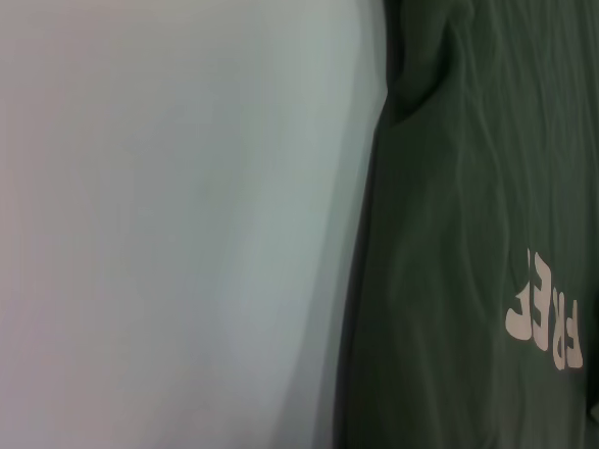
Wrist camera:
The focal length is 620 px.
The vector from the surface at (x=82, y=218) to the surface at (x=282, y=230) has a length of 6 cm.
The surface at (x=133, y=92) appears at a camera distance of 13 cm.
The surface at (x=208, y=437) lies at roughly 14 cm from the camera.
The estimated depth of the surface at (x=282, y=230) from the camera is 17 cm.
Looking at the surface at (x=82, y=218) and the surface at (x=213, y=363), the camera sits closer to the surface at (x=82, y=218).
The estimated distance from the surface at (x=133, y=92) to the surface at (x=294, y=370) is 8 cm.
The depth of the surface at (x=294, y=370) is 17 cm.
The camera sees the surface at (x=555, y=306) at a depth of 39 cm.
